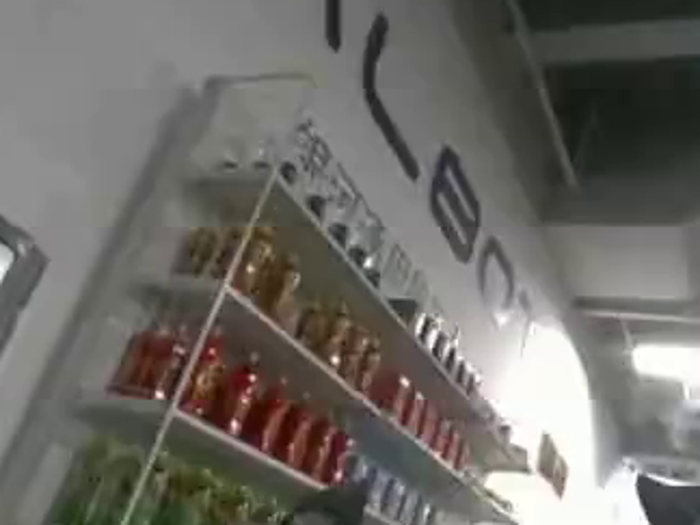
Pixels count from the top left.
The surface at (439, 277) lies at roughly 392.0 cm from the camera.
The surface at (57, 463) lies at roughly 188.9 cm from the camera.
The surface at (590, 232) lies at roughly 533.3 cm from the camera.
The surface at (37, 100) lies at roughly 190.8 cm from the camera.
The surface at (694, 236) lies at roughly 504.2 cm from the camera.
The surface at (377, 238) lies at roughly 328.0 cm from the camera.
